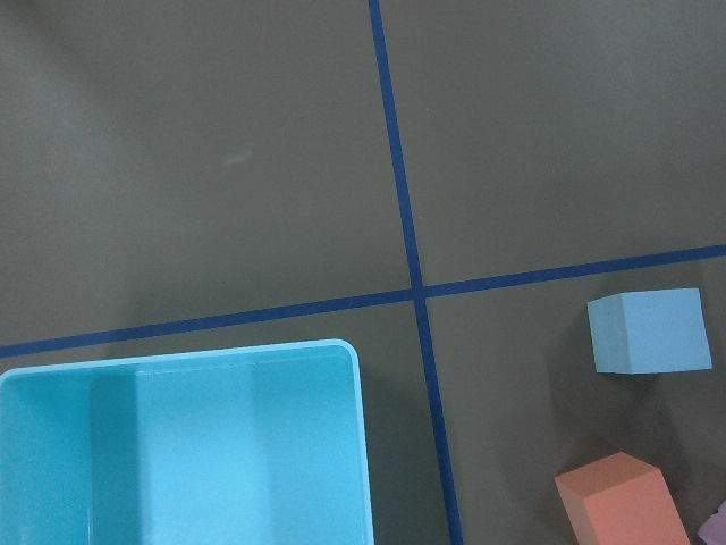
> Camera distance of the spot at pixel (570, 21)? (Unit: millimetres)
482 millimetres.
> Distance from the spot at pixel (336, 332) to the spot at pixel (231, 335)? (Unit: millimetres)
89 millimetres.
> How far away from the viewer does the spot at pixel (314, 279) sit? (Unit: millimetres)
456 millimetres.
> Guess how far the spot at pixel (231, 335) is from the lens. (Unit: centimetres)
45.1 centimetres.
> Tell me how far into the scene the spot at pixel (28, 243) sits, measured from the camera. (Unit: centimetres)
46.4 centimetres.
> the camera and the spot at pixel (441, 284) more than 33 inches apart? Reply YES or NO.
NO.
